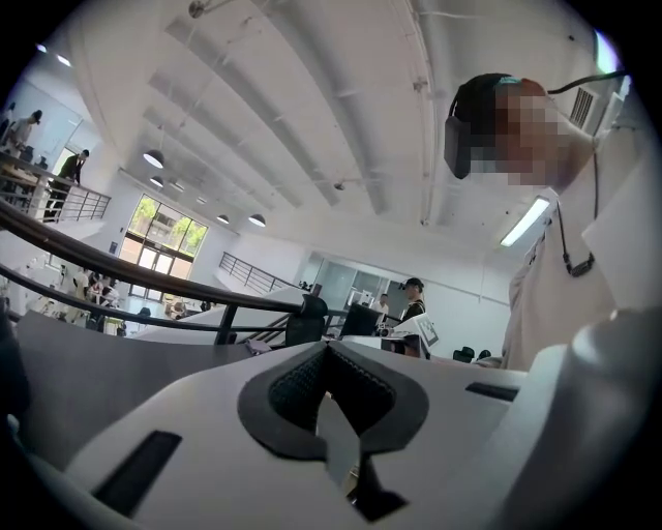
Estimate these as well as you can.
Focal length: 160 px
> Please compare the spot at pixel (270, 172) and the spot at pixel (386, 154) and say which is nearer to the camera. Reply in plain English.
Pretty sure it's the spot at pixel (386, 154).
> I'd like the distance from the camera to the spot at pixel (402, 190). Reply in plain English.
9 ft.
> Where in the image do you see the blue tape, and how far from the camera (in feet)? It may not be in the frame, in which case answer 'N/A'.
N/A
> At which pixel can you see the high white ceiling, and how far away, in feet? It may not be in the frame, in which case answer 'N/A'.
(310, 124), 7 ft
